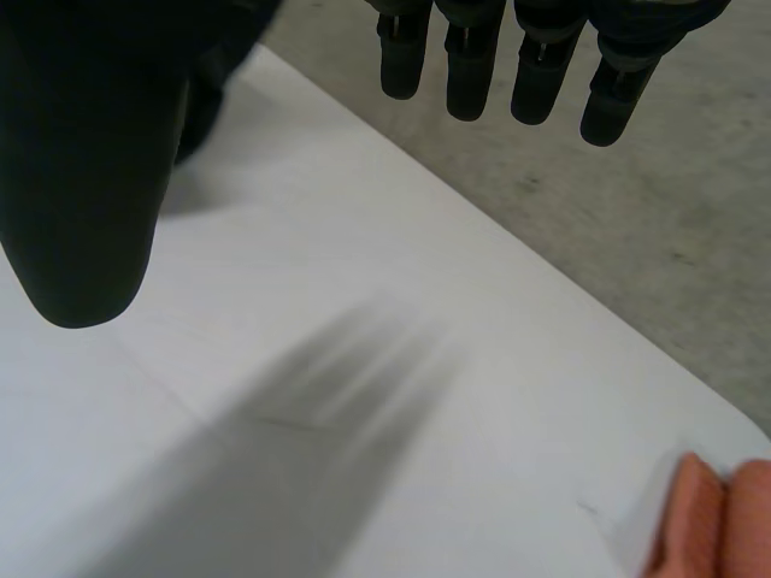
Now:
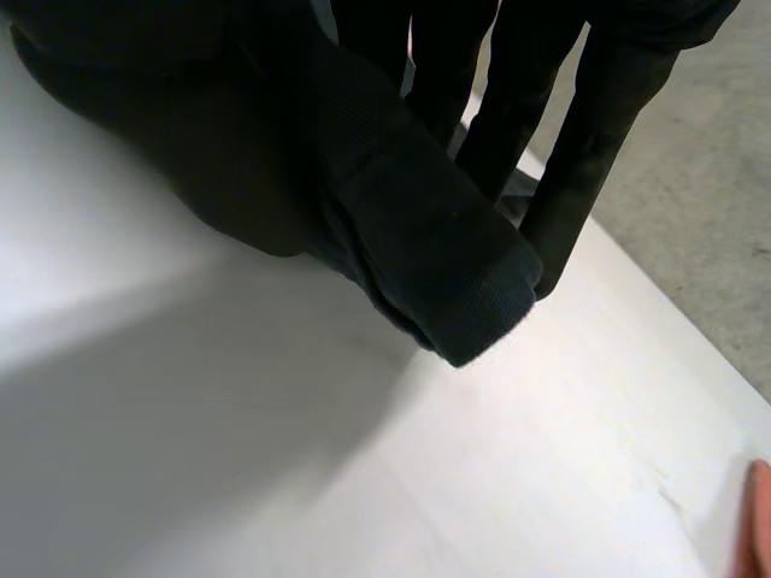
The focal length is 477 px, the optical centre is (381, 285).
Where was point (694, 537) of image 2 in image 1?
[609, 537]
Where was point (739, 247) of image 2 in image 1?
[658, 255]
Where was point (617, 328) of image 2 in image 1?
[544, 353]
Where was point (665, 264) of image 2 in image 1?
[600, 278]
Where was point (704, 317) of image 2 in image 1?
[644, 321]
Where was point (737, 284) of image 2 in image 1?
[665, 288]
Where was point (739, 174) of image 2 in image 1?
[643, 191]
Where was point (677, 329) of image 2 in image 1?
[615, 339]
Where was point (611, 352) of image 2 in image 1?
[534, 379]
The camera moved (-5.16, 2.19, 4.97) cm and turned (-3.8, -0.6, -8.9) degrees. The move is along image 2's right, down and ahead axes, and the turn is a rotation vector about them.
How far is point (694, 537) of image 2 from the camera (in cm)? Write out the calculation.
Match in image 1: (609, 537)
Lens distortion: small
Corrected for the turn = (609, 537) rotated by (3.8, 0.6, 8.9) degrees = (569, 530)
Shift in x = 569 - 694 = -125 px
Pixels from centre = 569 - 381 = 188 px
Depth = (focal length * move right - pixels from centre * move ahead) / shift = (477 * (-5.16) - 188 * 4.97) / (-125) = (-2461.32 - 934.36) / (-125) = -3395.68 / (-125) = 27.2 cm
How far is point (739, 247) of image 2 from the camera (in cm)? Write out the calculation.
Match in image 1: (658, 255)
Lens distortion: small
Corrected for the turn = (658, 255) rotated by (3.8, 0.6, 8.9) degrees = (669, 267)
Shift in x = 669 - 739 = -70 px
Pixels from centre = 669 - 381 = 288 px
Depth = (focal length * move right - pixels from centre * move ahead) / shift = (477 * (-5.16) - 288 * 4.97) / (-70) = (-2461.32 - 1431.36) / (-70) = -3892.68 / (-70) = 55.6 cm
